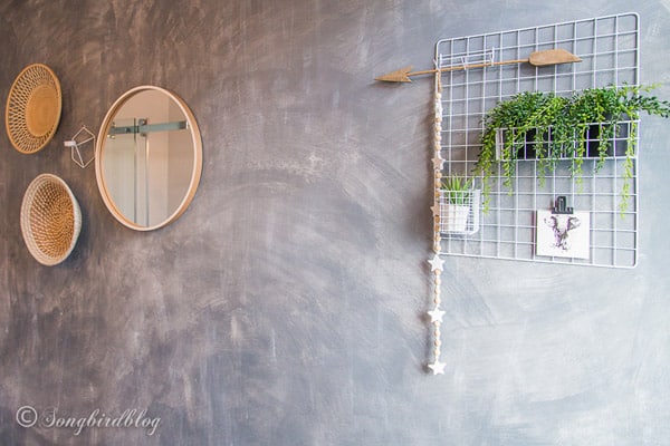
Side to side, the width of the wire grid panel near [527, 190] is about sixty-three centimetres.
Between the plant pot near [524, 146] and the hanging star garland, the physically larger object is the hanging star garland.
